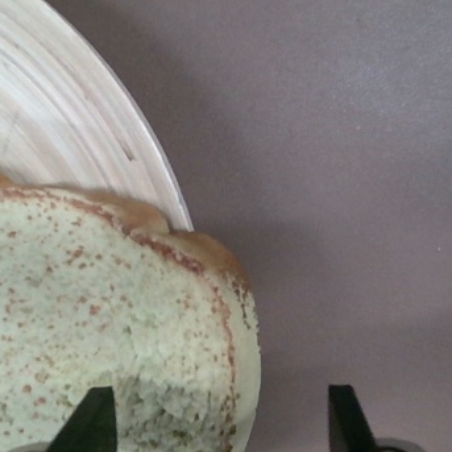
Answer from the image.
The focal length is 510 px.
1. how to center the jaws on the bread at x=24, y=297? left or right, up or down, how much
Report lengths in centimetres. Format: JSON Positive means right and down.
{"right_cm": -6.3, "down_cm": -3.5}
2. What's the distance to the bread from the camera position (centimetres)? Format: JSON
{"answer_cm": 16.3}
